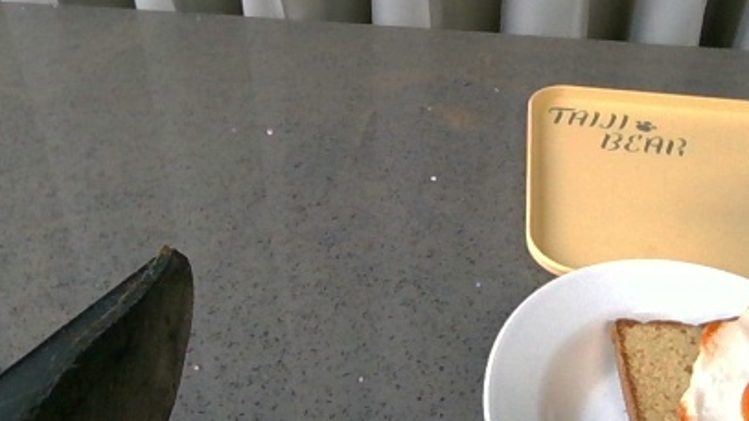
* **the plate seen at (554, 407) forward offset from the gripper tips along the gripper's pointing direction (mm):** 158
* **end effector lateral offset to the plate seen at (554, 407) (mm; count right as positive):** +58
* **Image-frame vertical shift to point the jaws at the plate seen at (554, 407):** down
